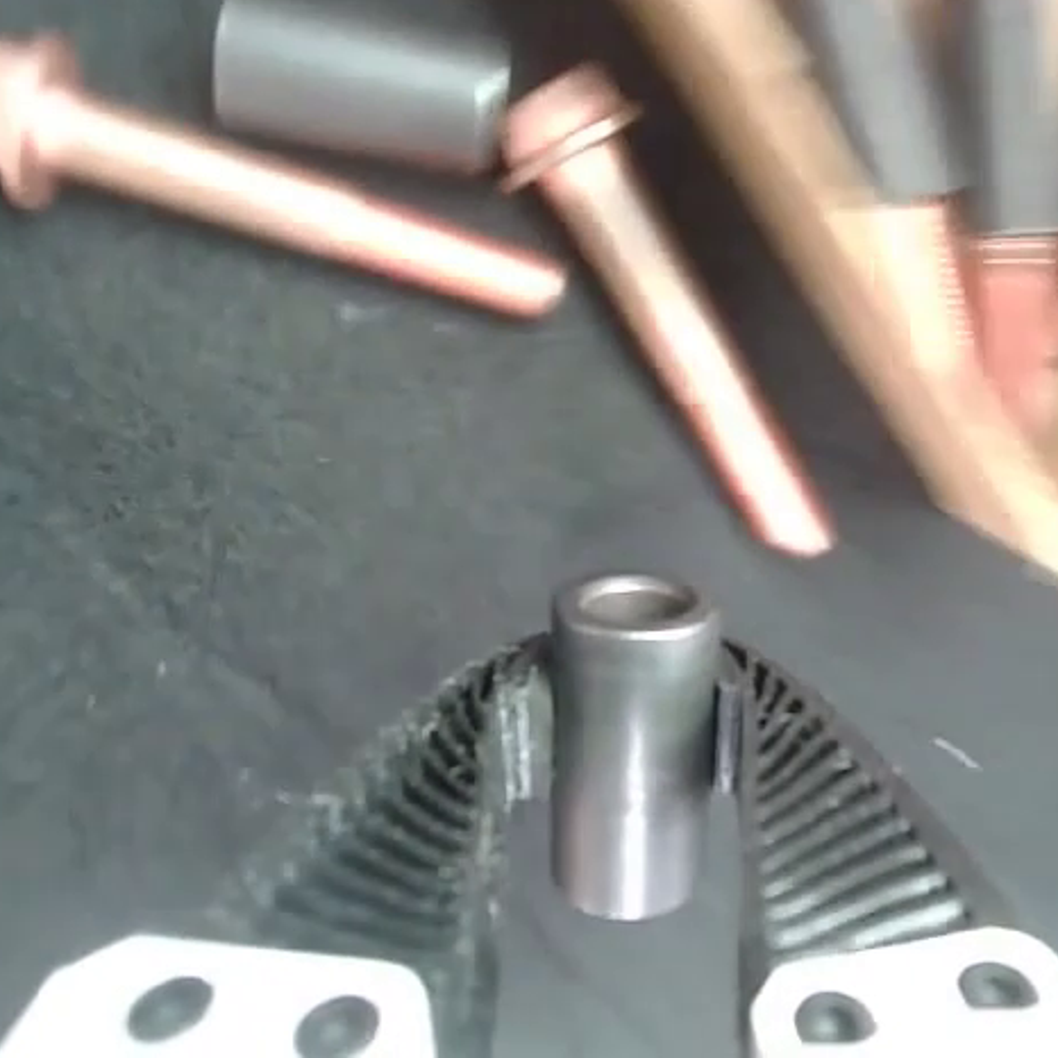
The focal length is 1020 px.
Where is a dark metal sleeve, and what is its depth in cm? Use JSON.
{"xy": [305, 71], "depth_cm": 12.2}
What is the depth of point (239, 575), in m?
0.15
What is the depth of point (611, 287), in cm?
14.6
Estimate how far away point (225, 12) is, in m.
0.12
